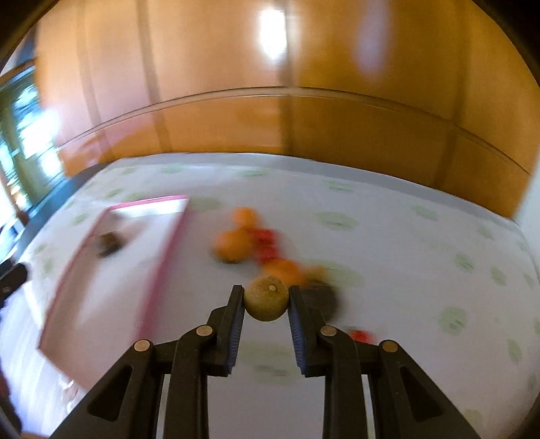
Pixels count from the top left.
[request] Does the part of the pink-rimmed shallow tray seen at 104,305 lie within pixel columns width / 2 to width?
[reply] No.
[request] To set a sponge in the same half of the image as the part of the pink-rimmed shallow tray seen at 104,305, should the robot put it in the left or right half?
[reply] Left.
